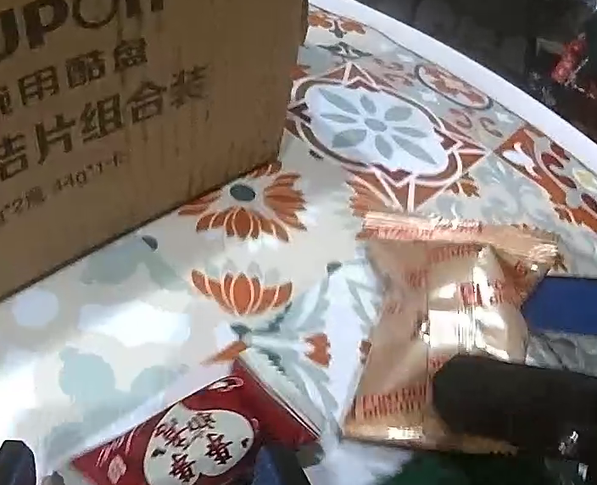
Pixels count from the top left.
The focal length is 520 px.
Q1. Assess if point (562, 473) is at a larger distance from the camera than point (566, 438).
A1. Yes

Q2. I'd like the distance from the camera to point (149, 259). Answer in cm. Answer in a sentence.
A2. I'd say 17.6 cm.

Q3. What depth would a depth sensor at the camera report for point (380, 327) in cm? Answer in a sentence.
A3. It's 15.8 cm away.

